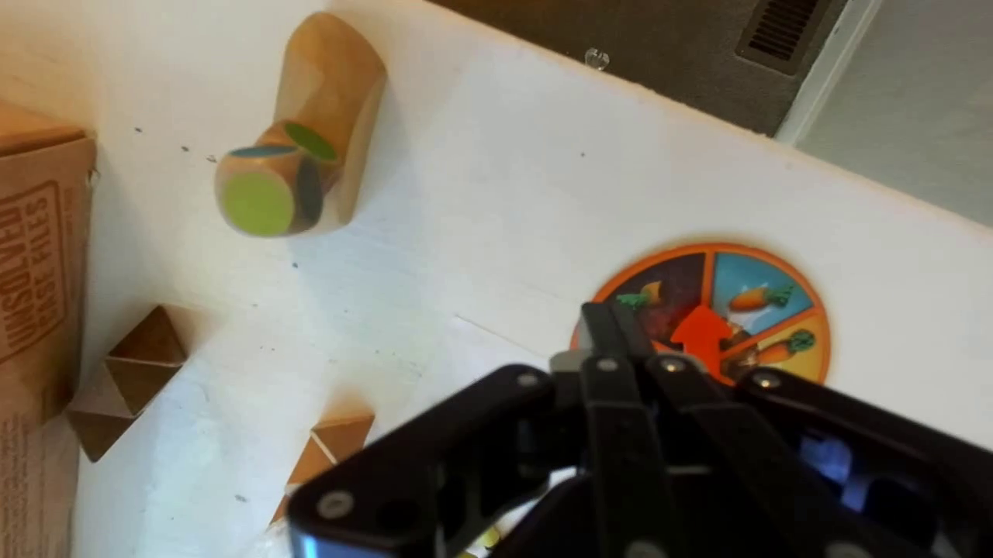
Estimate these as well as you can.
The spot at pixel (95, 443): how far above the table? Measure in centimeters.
2.0
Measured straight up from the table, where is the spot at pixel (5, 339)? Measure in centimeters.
3.8
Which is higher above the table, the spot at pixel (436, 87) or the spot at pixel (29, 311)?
spot at pixel (29, 311)
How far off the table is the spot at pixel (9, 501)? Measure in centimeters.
3.7
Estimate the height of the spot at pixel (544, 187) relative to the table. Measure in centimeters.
0.0
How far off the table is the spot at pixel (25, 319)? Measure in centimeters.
3.1
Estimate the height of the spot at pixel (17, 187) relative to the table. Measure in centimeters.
3.3
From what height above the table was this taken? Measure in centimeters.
19.0
